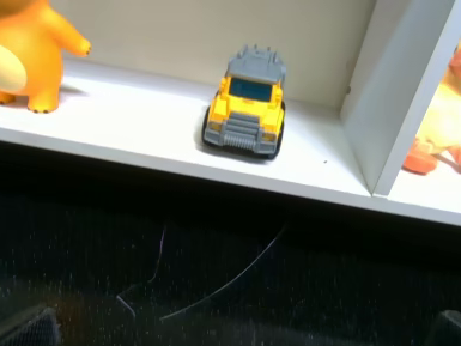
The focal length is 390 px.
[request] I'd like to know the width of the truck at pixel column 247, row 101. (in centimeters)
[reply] The true width of the truck at pixel column 247, row 101 is 5.2 cm.
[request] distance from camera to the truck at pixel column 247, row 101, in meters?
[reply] From the viewpoint of this photo, the truck at pixel column 247, row 101 is 0.287 m away.
